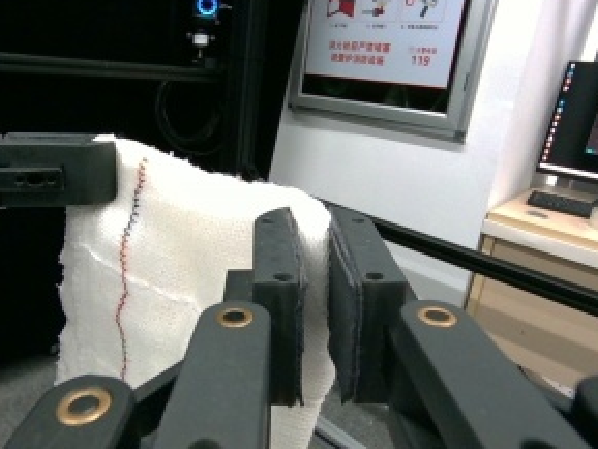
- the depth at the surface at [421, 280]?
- 1.42 m.
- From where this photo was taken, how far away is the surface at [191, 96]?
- 1.40 m.
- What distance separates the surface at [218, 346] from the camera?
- 0.06 m.
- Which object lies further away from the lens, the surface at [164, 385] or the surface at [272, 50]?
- The surface at [272, 50].
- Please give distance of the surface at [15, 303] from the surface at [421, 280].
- 1.28 m.
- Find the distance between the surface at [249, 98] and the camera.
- 1.35 m.
